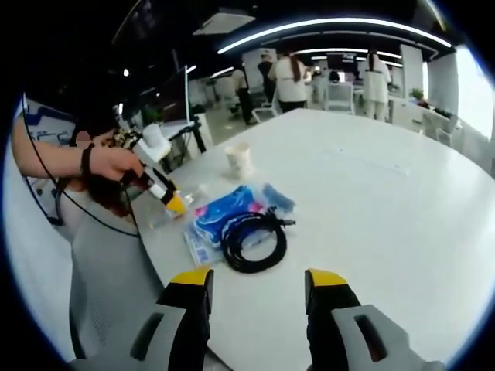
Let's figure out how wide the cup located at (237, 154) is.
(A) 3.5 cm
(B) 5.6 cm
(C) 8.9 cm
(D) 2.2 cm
(B)
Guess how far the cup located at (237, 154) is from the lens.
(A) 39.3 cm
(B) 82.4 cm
(A)
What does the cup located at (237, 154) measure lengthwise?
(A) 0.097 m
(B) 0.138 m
(A)
